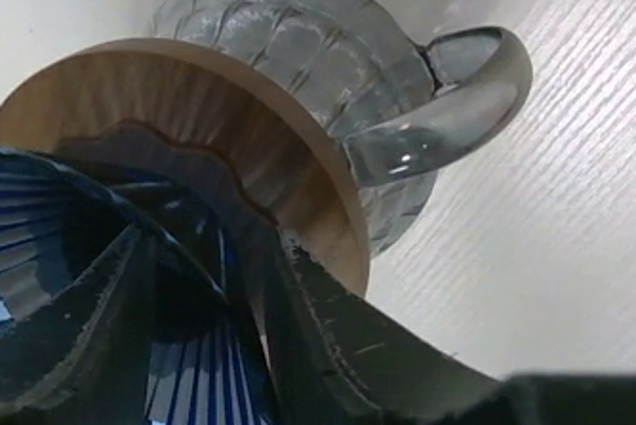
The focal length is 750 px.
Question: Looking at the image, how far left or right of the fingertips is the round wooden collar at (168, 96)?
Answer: Left: 0.8 cm.

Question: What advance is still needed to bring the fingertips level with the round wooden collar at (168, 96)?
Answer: 2.5 cm.

